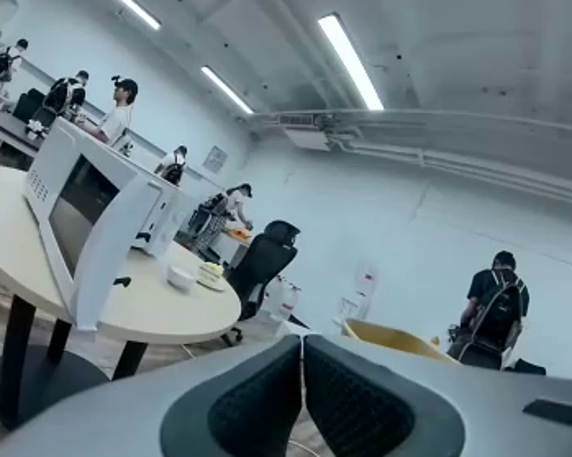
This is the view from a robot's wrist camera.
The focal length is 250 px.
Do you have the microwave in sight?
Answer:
Yes
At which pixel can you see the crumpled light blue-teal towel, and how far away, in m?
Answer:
I'd need a view that shows the crumpled light blue-teal towel, and this one doesn't.
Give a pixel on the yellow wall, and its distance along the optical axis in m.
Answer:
I can't see the yellow wall here.
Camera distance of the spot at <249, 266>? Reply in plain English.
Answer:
Around 1.72 metres.
